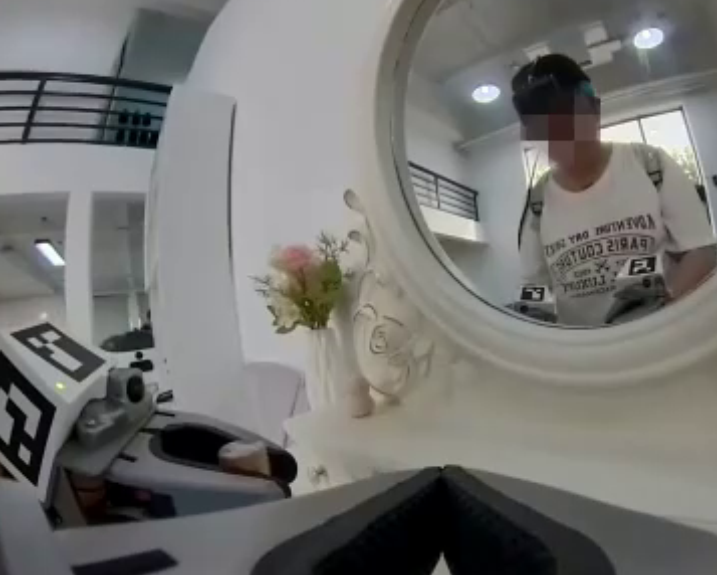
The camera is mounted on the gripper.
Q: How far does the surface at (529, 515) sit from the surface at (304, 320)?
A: 0.475 meters
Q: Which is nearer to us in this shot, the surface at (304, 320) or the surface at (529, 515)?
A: The surface at (529, 515)
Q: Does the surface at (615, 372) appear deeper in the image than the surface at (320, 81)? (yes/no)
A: No
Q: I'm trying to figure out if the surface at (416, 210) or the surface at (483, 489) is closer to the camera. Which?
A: The surface at (483, 489)
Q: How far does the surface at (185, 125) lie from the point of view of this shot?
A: 1.070 meters
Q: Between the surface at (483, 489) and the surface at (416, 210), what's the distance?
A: 0.373 meters
